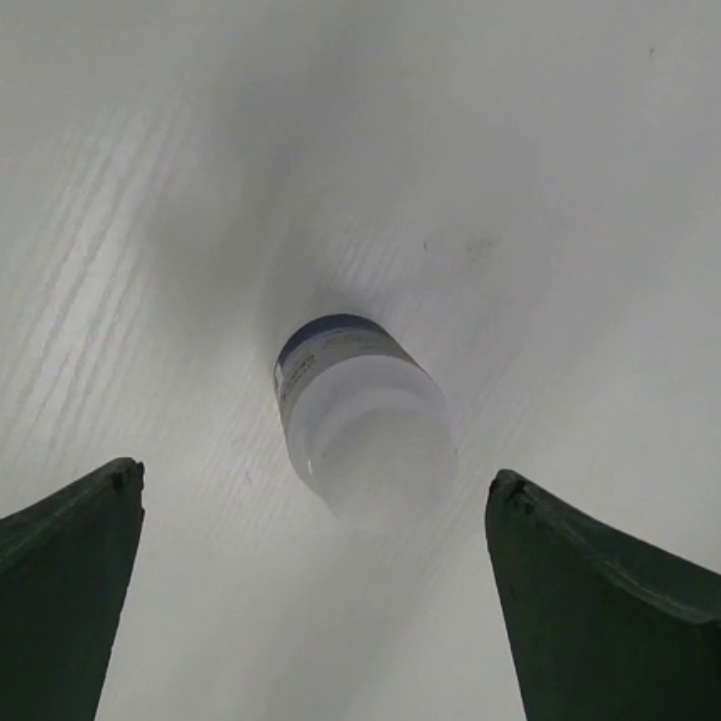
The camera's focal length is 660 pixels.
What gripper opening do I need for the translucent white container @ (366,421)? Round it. My estimate is 5 centimeters.
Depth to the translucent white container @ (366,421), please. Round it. 17 centimeters.
